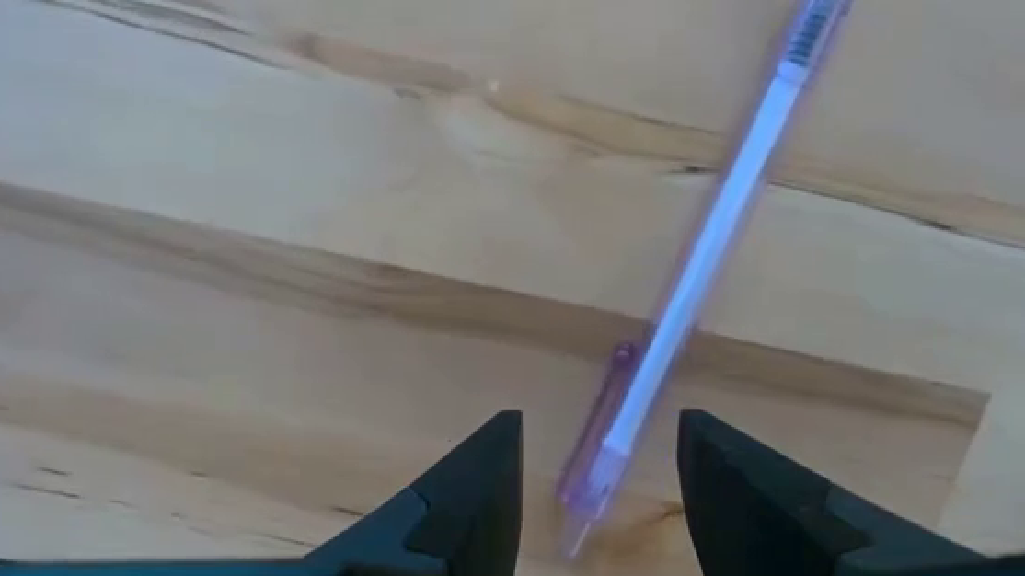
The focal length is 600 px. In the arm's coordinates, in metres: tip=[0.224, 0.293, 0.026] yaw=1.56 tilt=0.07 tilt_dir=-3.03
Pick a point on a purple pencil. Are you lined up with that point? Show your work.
Purple pencil: at (689, 293)
Spot straight below the gripper: (596, 368)
Gap right in the picture ≈ 0.021 m
Gap up in the picture ≈ 0.018 m
Picture right, in the arm's axes = (cos(yaw), sin(yaw)) = (cos(1.56), sin(1.56)) = (0.011, 1.000)
Picture up, in the arm's axes = (-sin(yaw), cos(yaw)) = (-1.000, 0.011)
Move = gap right · picture right + gap up · picture up = 0.021 · (0.011, 1.000) + 0.018 · (-1.000, 0.011) = (-0.018, 0.021) m
Goal = tip + move = (0.224, 0.293) + (-0.018, 0.021) = (0.206, 0.314) m
Distance to move = √((-0.018)² + 0.021²) = 0.028 m
Lined up (within 0.02 m)? 0.028 ≥ 0.02, so no
